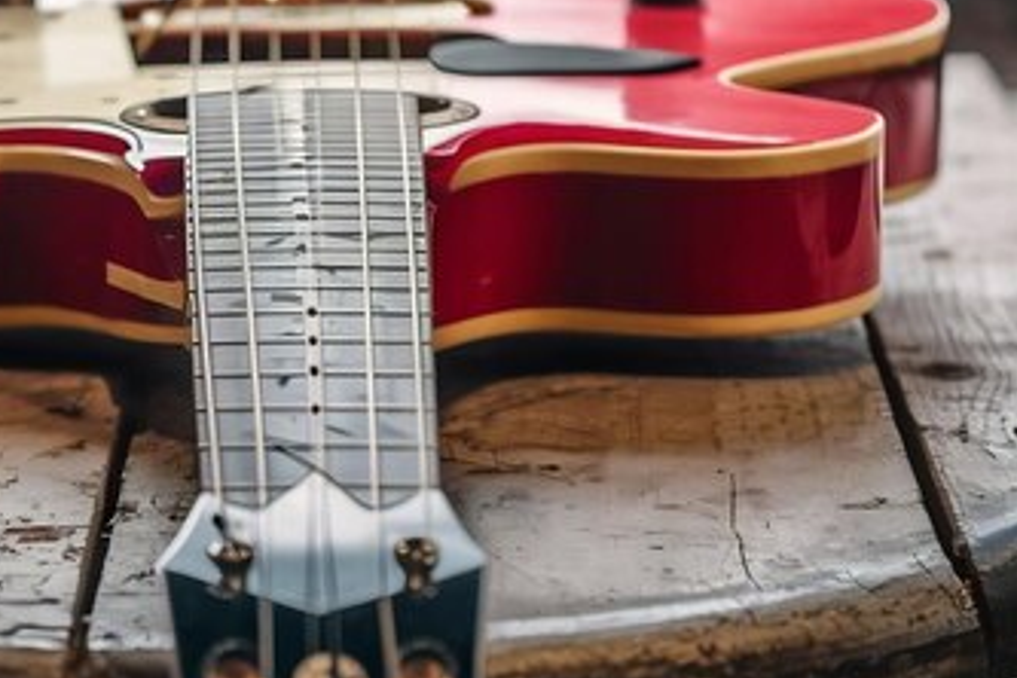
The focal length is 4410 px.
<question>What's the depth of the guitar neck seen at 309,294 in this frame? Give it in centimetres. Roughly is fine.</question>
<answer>109 centimetres</answer>
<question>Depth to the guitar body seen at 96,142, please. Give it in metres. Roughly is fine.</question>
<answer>1.19 metres</answer>
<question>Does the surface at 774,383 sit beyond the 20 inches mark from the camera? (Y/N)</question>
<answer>Y</answer>
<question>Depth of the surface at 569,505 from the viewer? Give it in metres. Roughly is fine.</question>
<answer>1.11 metres</answer>
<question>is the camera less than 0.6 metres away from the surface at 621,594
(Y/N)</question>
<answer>N</answer>
